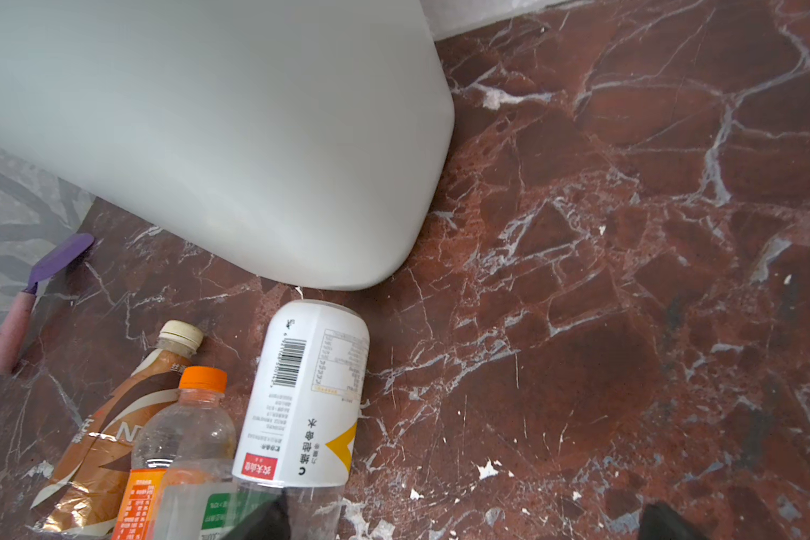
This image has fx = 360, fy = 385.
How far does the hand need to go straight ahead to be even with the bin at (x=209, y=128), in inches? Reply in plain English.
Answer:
The forward distance from the fingertips along the gripper's axis to the bin at (x=209, y=128) is 4.4 inches.
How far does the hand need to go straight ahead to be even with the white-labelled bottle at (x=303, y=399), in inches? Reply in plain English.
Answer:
The forward distance from the fingertips along the gripper's axis to the white-labelled bottle at (x=303, y=399) is 4.1 inches.
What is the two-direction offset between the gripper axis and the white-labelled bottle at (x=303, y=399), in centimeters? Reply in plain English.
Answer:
Aligning the claw with the white-labelled bottle at (x=303, y=399) in the gripper frame takes 8.7 centimeters to the left and 4.8 centimeters down.
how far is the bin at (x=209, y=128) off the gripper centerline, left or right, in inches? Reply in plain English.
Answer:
The left/right gap between the gripper fingers and the bin at (x=209, y=128) measures 4.1 inches to the left.
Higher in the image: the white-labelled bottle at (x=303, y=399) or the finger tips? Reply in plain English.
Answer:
The white-labelled bottle at (x=303, y=399) is higher in the image.
